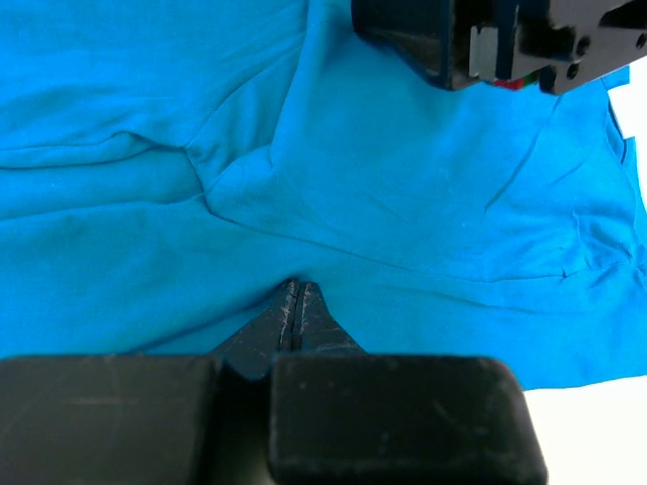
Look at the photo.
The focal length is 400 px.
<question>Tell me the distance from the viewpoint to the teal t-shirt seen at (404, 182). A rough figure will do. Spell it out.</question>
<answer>one hundred fifty-eight millimetres</answer>
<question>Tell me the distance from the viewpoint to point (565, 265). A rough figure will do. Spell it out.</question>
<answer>one hundred eighty-three millimetres</answer>
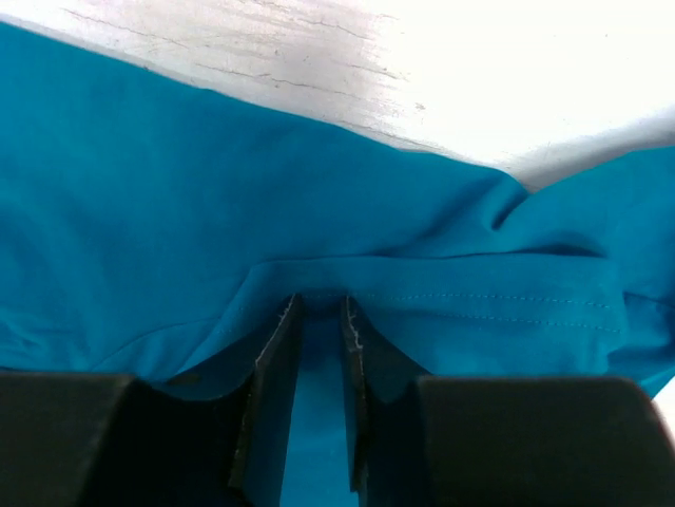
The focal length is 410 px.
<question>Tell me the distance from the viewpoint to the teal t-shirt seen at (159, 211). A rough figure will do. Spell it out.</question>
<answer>one hundred thirty-five millimetres</answer>
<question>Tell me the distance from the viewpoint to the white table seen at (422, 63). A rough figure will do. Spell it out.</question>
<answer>one hundred twenty-three millimetres</answer>
